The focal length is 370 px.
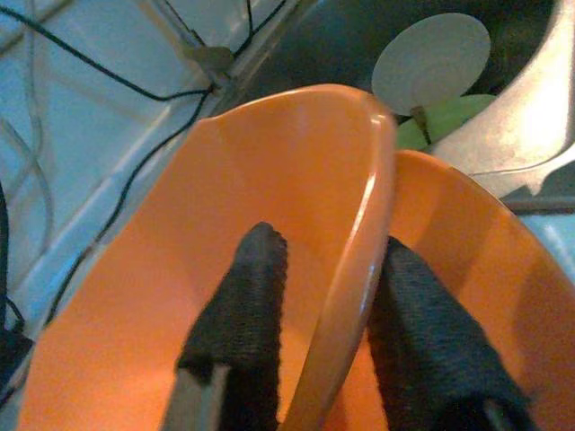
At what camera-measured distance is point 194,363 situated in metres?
0.061

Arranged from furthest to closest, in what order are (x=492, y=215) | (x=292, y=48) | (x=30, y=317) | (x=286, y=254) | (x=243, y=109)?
(x=292, y=48)
(x=30, y=317)
(x=243, y=109)
(x=492, y=215)
(x=286, y=254)

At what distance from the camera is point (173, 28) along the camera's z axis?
19.56 inches

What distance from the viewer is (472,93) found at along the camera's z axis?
0.523 meters

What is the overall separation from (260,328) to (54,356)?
0.186m

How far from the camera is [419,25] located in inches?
22.27

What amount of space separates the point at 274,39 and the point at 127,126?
26.6cm

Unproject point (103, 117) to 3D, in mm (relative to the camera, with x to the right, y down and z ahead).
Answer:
(-240, -130, 471)

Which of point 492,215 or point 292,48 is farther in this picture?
point 292,48

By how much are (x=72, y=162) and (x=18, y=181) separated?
2.52 inches

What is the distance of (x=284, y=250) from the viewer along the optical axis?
86mm

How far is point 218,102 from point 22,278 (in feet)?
1.072

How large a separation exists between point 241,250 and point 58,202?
44.1cm

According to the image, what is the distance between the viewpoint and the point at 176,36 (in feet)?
1.687

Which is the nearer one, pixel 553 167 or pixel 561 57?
pixel 553 167

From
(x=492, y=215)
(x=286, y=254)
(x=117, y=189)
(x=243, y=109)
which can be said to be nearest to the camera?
(x=286, y=254)

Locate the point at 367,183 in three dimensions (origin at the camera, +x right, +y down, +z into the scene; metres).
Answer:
(0.018, -0.008, 0.083)

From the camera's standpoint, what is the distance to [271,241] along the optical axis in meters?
0.084

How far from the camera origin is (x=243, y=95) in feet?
1.656

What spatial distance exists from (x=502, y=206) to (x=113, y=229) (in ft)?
1.429

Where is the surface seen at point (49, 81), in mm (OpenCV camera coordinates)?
(-276, -158, 419)

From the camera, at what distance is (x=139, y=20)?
0.509 metres
